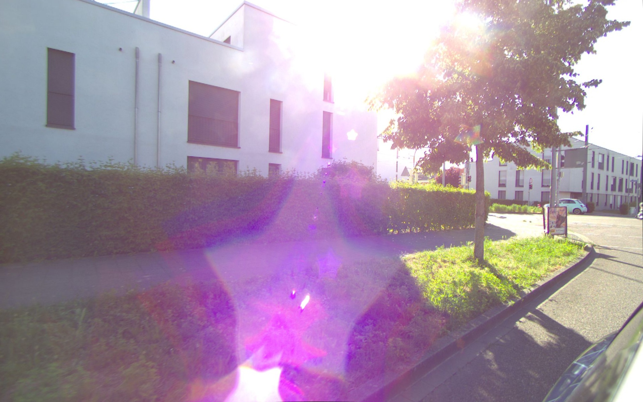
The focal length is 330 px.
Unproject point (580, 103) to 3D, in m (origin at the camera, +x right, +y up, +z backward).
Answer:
(4.48, 1.54, -5.66)

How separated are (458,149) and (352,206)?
3.38 meters

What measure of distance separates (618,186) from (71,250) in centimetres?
7001

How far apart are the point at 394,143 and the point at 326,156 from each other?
29.9 feet

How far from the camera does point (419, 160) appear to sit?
7784 mm

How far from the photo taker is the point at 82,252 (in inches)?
241

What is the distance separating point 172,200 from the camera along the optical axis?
22.3 feet

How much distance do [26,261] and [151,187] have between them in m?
2.18

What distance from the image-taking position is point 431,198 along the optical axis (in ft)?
38.5

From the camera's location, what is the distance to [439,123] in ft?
20.3

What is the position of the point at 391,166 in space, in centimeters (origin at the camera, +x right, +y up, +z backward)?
(1575, 616, -6999)

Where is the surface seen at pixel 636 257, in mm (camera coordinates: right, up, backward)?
(7908, -1443, -8227)

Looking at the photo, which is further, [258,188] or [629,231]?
[629,231]

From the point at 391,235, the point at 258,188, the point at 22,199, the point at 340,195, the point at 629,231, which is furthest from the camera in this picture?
the point at 629,231

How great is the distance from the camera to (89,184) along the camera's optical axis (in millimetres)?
5870

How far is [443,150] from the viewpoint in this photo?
7513 millimetres

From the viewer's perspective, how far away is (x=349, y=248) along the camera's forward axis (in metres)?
7.78

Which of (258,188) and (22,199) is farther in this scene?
(258,188)

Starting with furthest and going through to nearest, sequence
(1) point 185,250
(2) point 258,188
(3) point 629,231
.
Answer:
1. (3) point 629,231
2. (2) point 258,188
3. (1) point 185,250

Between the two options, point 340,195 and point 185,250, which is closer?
point 185,250

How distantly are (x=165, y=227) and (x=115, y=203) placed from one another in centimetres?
101

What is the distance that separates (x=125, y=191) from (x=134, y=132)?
21.1 feet

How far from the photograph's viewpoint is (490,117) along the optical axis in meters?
5.46
